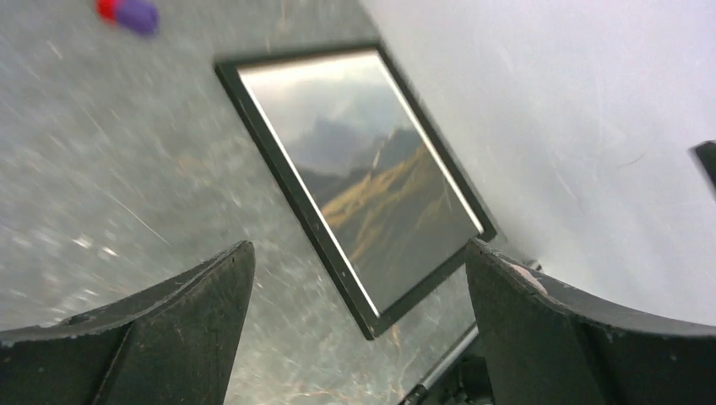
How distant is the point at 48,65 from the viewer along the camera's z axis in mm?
403

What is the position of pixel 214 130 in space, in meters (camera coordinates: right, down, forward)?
(-0.198, -0.097, 0.480)

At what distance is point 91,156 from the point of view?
1.290 feet

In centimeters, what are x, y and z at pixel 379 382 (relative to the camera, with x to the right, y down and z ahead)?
(2.0, 23.2, 47.2)

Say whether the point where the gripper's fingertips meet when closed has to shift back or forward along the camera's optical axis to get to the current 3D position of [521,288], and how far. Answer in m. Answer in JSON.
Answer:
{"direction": "back", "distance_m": 0.053}

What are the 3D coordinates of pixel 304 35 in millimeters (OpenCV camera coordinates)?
(-103, -293, 630)

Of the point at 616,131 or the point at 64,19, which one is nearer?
the point at 64,19

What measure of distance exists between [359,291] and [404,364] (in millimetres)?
119

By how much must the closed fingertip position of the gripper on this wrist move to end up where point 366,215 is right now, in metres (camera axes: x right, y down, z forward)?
(0.005, 0.000, 0.408)

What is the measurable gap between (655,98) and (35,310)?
2.543 ft

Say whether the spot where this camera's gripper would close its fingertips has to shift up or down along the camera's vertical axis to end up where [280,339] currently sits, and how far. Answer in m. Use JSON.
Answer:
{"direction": "down", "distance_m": 0.141}

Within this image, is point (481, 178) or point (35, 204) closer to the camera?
point (35, 204)

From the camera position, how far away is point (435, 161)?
68.8 centimetres

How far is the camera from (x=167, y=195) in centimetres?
42.0

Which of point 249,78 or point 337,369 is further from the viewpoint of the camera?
point 249,78

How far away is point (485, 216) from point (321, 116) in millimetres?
365

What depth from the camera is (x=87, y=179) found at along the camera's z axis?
384 mm

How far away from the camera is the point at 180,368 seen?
88mm

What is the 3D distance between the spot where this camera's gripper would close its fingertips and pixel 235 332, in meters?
0.055

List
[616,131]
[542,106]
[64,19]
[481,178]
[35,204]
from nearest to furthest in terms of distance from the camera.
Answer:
[35,204] → [64,19] → [616,131] → [542,106] → [481,178]

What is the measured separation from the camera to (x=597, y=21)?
0.529 meters

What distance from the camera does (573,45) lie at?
55.9cm

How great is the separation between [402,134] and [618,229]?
1.309 ft

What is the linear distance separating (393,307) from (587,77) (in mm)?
462

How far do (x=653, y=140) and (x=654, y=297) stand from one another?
0.267m

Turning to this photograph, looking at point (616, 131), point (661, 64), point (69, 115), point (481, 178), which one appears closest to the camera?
point (69, 115)

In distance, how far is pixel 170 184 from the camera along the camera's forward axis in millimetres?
426
